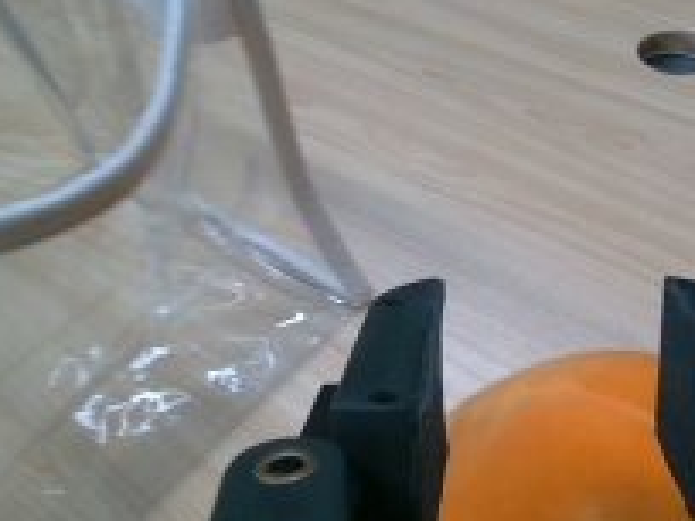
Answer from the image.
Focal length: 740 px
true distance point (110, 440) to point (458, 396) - 0.142 metres.
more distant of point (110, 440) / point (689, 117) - Point (689, 117).
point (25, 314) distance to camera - 0.378 metres.
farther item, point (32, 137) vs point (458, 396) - Point (32, 137).
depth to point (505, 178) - 0.384 metres.
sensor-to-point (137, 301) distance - 0.371 metres.
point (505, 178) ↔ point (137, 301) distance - 0.190 metres.
